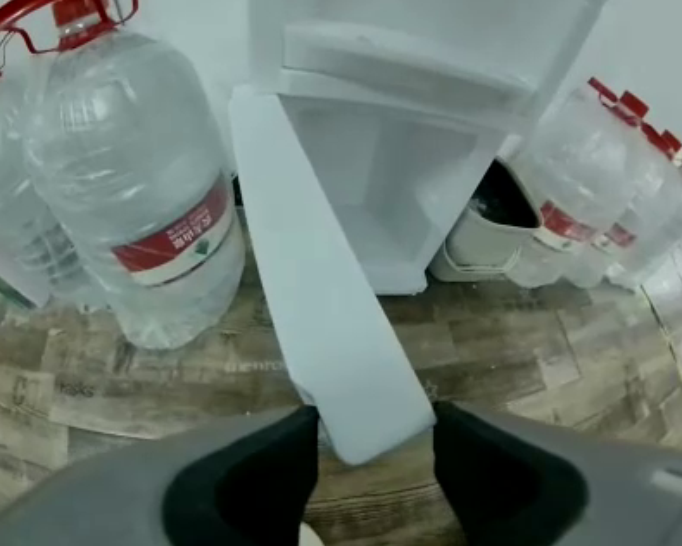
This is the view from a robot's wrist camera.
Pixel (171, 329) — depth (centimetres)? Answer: I'd estimate 45.4 cm.
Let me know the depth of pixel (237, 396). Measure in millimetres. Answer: 426 mm from the camera.
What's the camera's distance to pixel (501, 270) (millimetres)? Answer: The depth is 515 mm.
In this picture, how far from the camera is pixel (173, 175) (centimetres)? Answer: Depth: 27.5 cm.
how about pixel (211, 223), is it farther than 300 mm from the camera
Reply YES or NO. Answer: YES.
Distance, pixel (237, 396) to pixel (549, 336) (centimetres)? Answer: About 73.0 cm.
